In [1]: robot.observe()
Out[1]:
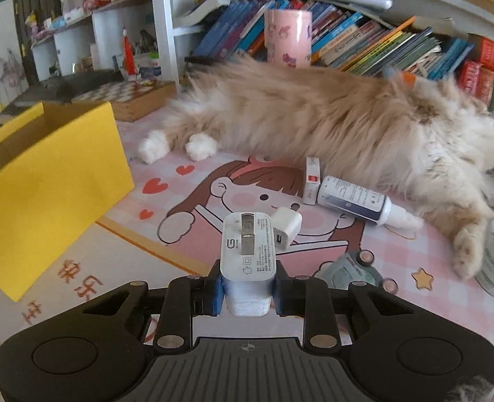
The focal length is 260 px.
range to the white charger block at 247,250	107mm
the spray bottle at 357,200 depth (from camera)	242mm
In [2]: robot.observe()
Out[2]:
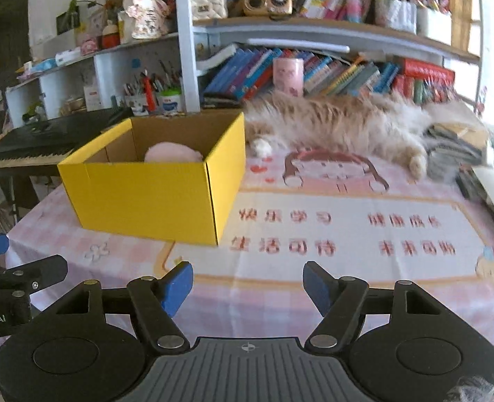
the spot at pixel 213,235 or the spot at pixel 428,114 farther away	the spot at pixel 428,114
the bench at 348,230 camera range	343mm
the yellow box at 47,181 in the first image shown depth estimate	194mm
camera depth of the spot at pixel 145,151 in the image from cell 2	501mm
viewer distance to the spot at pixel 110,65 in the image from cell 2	845mm
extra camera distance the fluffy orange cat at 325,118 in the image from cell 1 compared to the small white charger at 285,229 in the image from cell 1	57mm
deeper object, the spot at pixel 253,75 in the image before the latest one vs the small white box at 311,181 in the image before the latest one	the spot at pixel 253,75 in the image before the latest one
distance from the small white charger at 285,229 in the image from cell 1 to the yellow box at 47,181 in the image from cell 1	228mm
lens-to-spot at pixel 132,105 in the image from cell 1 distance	460mm
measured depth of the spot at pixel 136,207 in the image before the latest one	281mm
